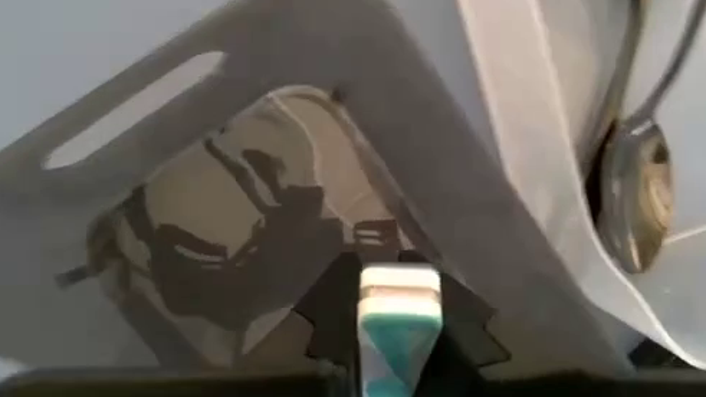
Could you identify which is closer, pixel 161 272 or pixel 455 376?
pixel 455 376

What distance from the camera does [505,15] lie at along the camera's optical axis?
20.0 centimetres

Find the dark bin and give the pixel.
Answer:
(210,213)

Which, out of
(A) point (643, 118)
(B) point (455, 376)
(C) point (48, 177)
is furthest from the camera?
(A) point (643, 118)

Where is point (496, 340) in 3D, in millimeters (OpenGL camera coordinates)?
(20, -20, -66)

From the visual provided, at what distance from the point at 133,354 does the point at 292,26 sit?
0.490ft

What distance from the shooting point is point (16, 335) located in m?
0.183

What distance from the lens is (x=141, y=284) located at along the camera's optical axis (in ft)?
0.617

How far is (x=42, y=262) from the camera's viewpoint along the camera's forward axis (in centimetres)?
18.4

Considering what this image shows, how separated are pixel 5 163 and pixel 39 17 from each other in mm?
60

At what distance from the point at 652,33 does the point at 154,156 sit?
21.7cm

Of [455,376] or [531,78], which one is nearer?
[455,376]

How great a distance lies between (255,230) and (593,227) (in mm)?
145

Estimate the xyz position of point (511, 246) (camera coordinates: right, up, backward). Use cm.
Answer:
(6.6, -2.0, -20.0)

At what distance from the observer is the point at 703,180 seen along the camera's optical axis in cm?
22.3

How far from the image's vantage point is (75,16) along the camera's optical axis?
183 mm

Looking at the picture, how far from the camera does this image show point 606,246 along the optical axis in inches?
8.22

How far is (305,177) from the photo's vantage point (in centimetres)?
19.5
